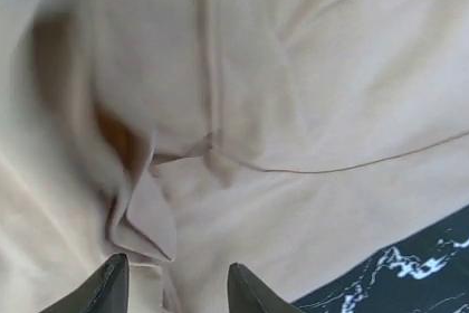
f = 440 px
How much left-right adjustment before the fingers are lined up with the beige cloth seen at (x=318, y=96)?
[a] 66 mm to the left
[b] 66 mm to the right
[b]
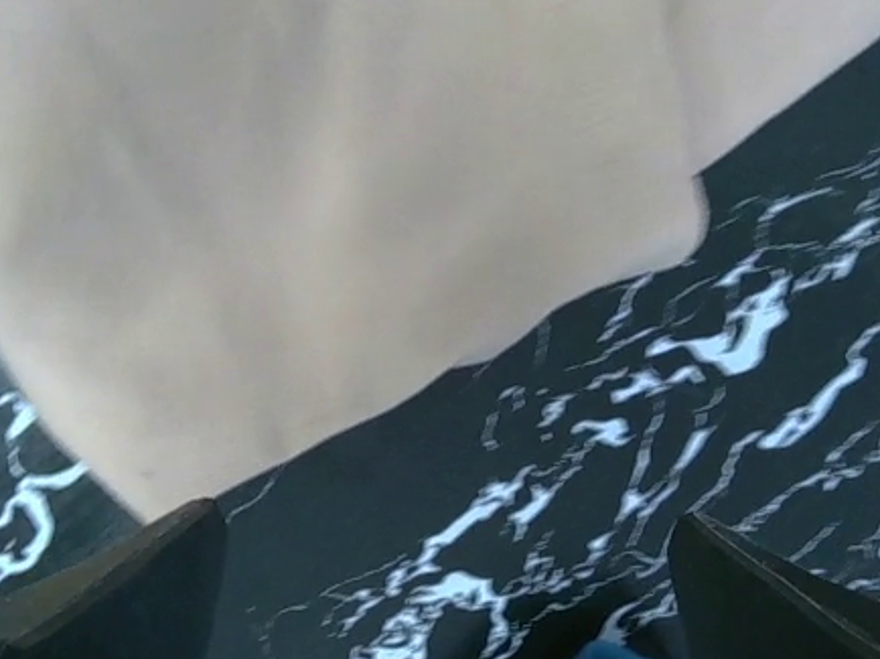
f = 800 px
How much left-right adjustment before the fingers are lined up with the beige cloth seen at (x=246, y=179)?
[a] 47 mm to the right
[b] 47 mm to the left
[b]
